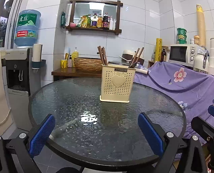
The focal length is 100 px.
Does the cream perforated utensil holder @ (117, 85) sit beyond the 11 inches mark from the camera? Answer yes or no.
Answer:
yes
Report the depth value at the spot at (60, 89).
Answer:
approx. 51.2 centimetres
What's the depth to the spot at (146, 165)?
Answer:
approx. 16.4 centimetres
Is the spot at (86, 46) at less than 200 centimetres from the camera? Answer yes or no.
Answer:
yes
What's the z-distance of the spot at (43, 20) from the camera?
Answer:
approx. 80.5 centimetres
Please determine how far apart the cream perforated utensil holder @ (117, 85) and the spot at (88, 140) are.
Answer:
approx. 25.7 centimetres
